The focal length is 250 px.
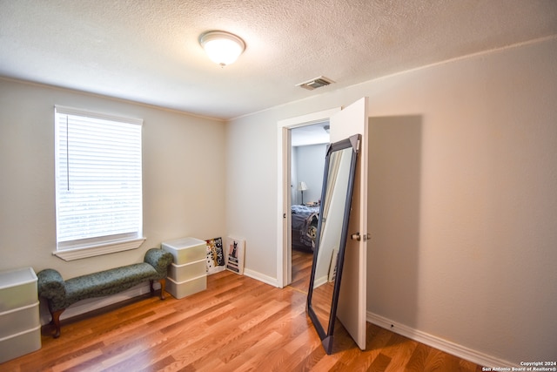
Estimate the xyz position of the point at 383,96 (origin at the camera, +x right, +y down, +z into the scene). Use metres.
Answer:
(0.95, -0.81, 2.29)

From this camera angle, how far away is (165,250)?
3117mm

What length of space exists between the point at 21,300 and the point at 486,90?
3.85m

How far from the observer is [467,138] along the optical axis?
1887 millimetres

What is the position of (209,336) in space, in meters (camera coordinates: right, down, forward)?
(-0.61, 1.33, 2.22)

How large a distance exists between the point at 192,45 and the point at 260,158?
1846 millimetres

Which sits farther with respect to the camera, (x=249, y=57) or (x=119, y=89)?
(x=119, y=89)

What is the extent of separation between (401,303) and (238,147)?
276 cm

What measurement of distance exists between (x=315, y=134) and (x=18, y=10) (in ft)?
14.8

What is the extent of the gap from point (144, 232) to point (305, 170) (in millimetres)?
5032

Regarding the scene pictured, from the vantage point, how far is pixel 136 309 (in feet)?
8.90

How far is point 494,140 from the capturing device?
1785 mm

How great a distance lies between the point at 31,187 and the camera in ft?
7.78

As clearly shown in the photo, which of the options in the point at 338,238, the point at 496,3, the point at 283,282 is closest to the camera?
the point at 496,3

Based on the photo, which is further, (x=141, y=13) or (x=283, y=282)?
(x=283, y=282)

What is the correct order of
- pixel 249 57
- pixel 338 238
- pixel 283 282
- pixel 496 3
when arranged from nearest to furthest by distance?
pixel 496 3 → pixel 249 57 → pixel 338 238 → pixel 283 282

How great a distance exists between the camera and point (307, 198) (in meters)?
7.38

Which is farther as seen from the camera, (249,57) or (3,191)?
(3,191)

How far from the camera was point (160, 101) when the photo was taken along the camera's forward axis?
2.96 metres

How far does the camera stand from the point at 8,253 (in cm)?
225

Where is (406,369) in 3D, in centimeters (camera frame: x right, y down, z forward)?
(92, 132, 181)

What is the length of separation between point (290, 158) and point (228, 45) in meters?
1.75

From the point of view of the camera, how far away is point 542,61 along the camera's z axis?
1626 mm
